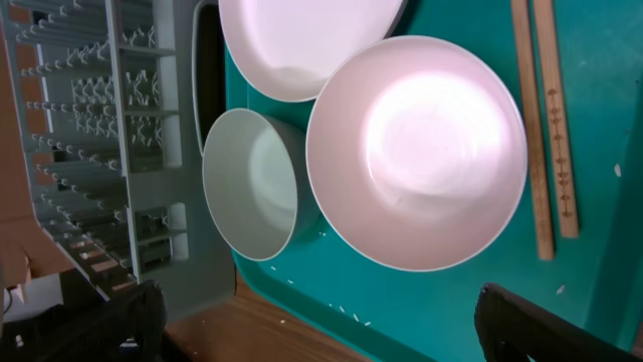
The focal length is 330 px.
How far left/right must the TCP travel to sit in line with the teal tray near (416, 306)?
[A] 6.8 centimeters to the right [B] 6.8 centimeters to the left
A

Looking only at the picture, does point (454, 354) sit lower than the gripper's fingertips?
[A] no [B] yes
B

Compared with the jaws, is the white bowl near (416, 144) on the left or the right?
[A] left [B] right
B

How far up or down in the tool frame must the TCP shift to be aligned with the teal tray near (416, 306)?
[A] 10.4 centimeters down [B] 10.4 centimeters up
A

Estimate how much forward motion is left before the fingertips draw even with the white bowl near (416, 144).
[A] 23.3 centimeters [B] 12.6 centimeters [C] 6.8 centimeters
B

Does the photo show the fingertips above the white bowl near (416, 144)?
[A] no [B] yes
A

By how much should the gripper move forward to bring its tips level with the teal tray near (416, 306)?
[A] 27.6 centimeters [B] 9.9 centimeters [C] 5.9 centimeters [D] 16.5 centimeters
B

